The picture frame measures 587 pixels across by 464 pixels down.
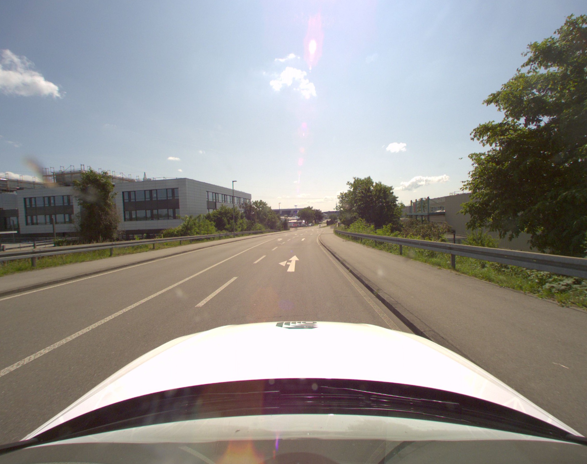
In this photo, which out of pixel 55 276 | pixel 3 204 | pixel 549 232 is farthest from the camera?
pixel 3 204

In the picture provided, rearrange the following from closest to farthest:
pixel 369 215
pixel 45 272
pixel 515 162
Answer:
pixel 515 162
pixel 45 272
pixel 369 215

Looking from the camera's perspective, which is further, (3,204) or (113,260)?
(3,204)

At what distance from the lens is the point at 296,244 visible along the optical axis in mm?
20949

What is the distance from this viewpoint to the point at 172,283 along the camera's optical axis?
680 cm

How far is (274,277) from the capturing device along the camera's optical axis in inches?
300

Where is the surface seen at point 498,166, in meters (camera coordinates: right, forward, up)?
(6.12, 7.44, 1.93)

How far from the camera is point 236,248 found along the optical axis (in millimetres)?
17845

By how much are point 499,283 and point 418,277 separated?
5.24 feet

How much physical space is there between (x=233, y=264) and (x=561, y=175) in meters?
10.4

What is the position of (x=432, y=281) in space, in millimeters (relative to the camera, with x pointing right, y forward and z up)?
(3240, 5892, -1140)

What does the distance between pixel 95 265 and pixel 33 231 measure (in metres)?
74.8

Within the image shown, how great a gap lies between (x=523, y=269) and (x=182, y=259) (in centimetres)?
1243

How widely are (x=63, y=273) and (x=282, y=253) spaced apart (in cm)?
917

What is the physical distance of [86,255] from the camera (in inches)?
496

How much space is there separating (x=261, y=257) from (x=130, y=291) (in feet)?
22.7

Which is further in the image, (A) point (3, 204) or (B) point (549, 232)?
(A) point (3, 204)

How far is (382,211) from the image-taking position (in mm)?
30631

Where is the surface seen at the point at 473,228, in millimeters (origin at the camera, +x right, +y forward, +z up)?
(6754, 9380, 132)

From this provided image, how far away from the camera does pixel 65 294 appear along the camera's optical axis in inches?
234

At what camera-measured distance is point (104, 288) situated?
6.38 meters

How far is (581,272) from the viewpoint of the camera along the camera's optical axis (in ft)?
12.8

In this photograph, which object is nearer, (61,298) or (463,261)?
(61,298)
